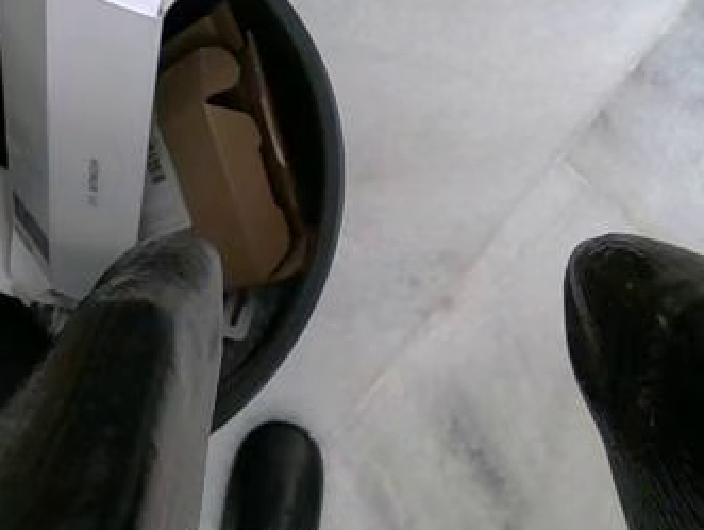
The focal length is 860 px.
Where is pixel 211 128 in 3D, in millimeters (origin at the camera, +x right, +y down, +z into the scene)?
(-76, -73, 456)

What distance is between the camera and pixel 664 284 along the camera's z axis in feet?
0.265

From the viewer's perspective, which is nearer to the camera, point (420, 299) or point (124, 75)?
point (124, 75)

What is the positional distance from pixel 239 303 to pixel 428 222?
0.219 meters

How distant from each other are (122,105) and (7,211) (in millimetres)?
204

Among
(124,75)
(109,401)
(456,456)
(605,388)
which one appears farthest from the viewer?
(456,456)

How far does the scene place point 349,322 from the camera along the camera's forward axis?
2.169 feet

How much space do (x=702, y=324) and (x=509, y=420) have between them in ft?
1.971

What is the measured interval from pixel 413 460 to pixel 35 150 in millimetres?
356

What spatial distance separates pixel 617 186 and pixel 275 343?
0.390m

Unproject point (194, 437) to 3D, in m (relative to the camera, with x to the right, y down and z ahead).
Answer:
(-0.014, 0.015, 0.077)

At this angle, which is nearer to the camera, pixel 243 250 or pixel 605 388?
pixel 605 388

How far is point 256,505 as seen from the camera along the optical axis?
61.4cm

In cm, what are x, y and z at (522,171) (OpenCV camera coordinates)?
(13.0, -7.3, 68.0)

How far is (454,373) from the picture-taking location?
0.659m

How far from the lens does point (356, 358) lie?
65.9cm

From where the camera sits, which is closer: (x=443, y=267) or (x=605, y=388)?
(x=605, y=388)

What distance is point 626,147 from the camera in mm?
686

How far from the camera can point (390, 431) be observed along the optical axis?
65.4 cm

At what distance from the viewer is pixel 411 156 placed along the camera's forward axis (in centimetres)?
67.7

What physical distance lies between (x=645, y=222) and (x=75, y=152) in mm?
437

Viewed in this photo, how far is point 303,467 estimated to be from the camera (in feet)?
2.064

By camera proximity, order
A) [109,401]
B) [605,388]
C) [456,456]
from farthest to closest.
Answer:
[456,456]
[605,388]
[109,401]
